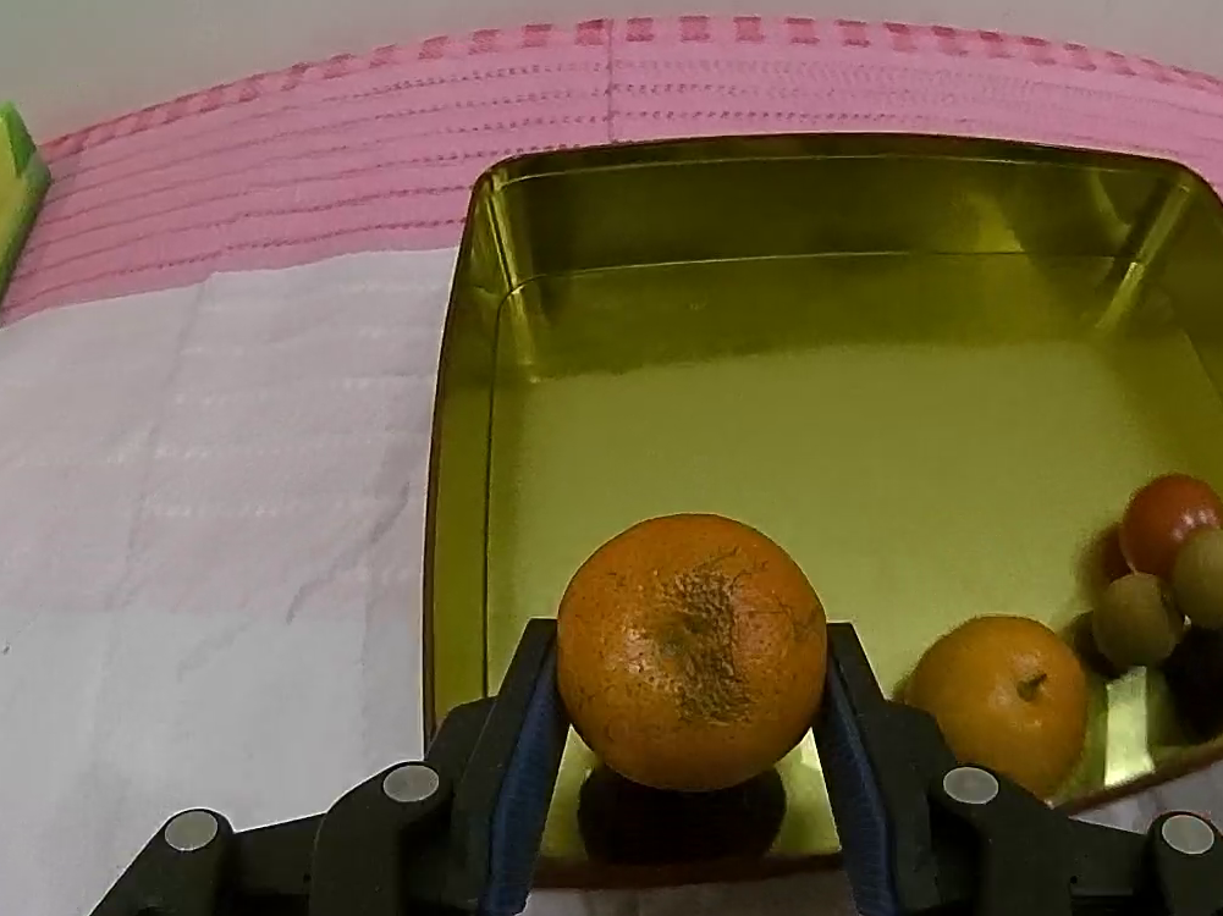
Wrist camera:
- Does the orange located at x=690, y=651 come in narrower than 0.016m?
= No
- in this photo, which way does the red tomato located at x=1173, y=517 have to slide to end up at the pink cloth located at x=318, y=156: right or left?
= left
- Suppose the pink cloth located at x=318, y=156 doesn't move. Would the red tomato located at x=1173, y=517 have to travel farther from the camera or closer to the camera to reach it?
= farther
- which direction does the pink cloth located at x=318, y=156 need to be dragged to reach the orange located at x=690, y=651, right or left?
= right
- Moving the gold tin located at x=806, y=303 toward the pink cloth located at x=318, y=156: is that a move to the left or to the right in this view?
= left
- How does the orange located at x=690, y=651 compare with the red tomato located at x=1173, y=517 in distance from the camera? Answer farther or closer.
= closer
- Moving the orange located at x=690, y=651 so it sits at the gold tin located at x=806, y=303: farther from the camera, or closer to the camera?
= farther
